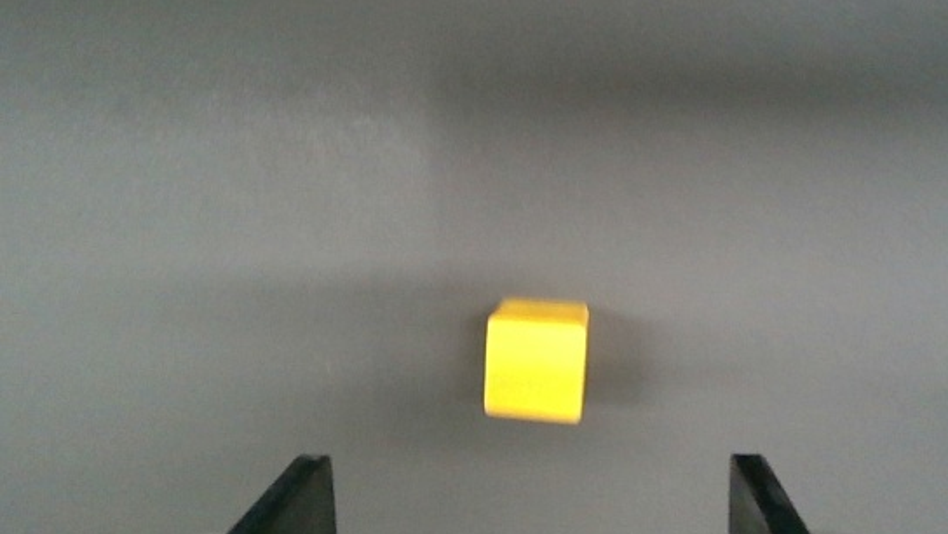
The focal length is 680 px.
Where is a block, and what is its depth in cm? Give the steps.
Location: (535, 362)
Edge pixels: (482, 357), (587, 363)
Apparent size = sqrt((587 - 482)^2 + (363 - 357)^2) = 105 px
Actual size: about 5.3 cm
Distance from the camera = focal length * actual size / apparent size = 680 * 5.3 / 105 = 34.3 cm
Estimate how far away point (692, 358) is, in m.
0.390
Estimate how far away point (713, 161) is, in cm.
37.6
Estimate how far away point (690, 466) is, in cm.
39.8
